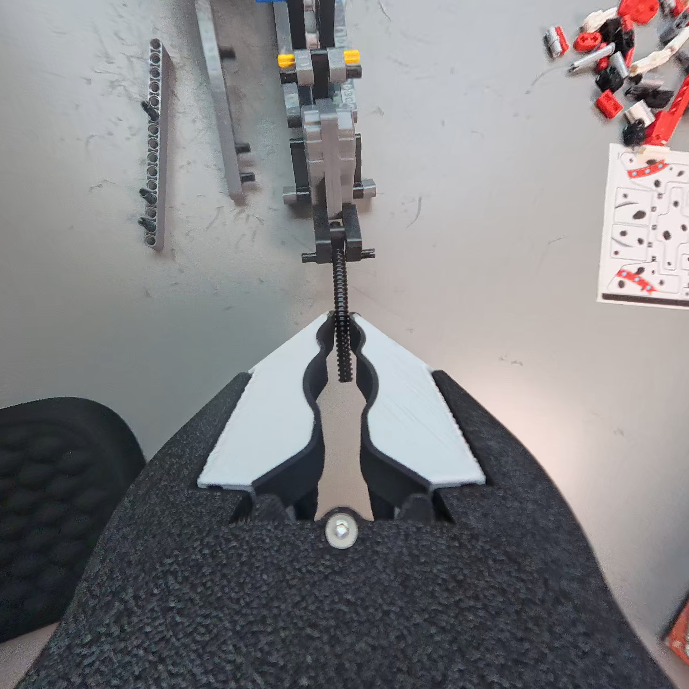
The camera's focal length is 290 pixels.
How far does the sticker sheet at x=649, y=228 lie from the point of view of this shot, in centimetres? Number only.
19.9

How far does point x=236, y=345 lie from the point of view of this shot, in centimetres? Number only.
18.4

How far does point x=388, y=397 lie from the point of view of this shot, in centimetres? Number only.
8.6

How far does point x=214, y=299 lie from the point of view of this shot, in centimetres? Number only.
18.3

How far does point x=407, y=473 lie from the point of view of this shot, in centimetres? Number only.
6.6

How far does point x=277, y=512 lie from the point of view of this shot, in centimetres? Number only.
5.7

